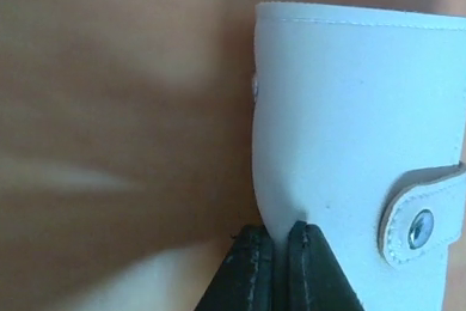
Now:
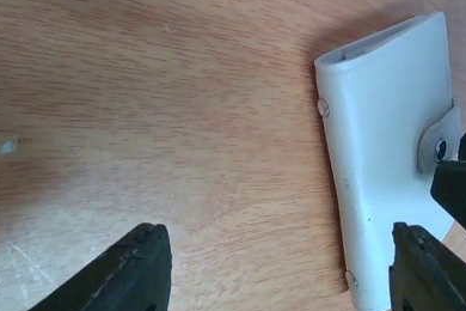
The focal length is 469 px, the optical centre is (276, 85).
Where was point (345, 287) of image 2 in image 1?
out of view
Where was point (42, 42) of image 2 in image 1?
out of view
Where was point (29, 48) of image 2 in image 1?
out of view
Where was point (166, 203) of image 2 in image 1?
out of view
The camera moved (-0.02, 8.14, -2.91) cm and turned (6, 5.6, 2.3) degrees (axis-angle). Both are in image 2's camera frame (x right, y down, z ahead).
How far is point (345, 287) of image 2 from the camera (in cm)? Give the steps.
Same point in image 1: out of view, so can't triangulate
Estimated depth ≈ 19.4 cm
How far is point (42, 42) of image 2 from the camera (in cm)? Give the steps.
Same point in image 1: out of view, so can't triangulate
Estimated depth ≈ 10.3 cm
